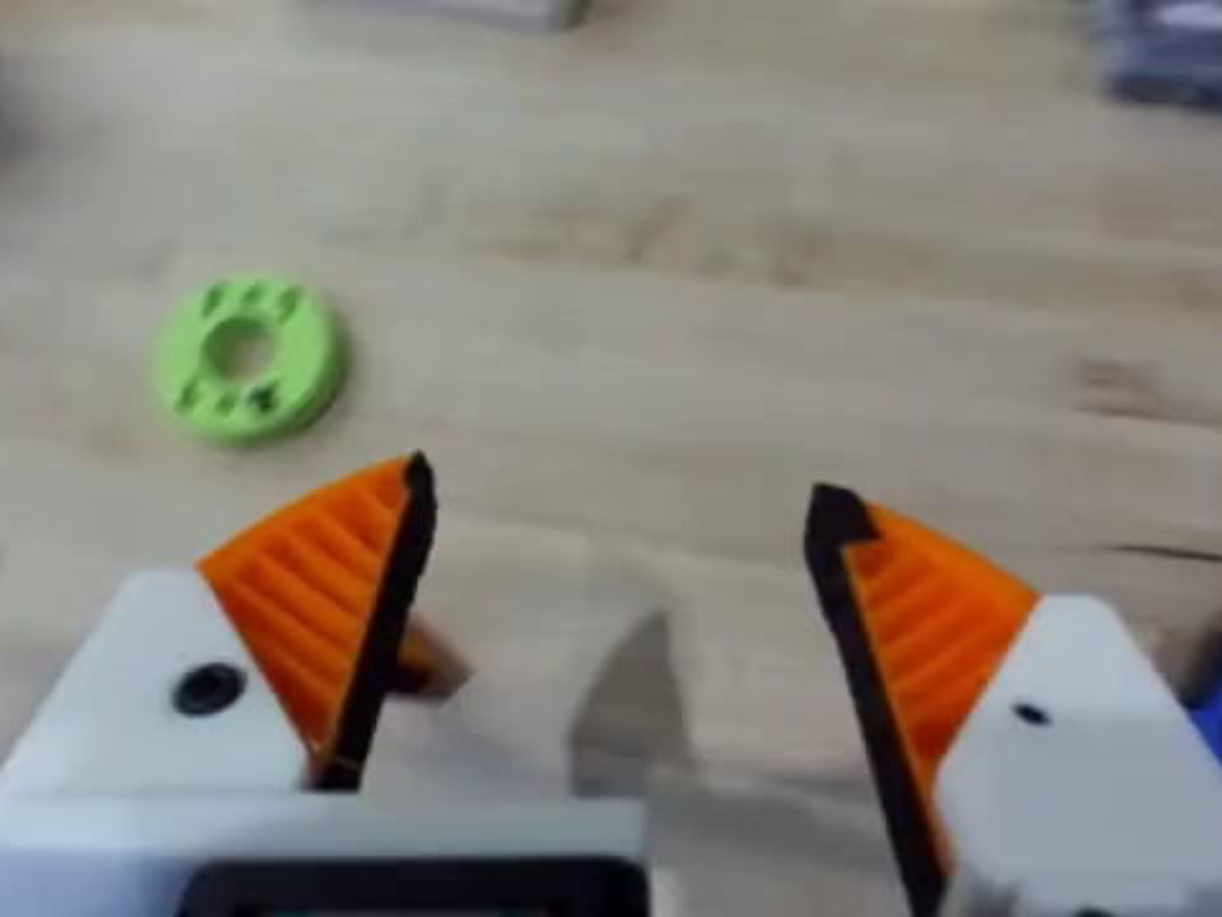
Work out how far the lime-green disc is from the camera's viewpoint. Answer: ~458 millimeters.
I'm curious how wide the lime-green disc is. Answer: ~89 millimeters.
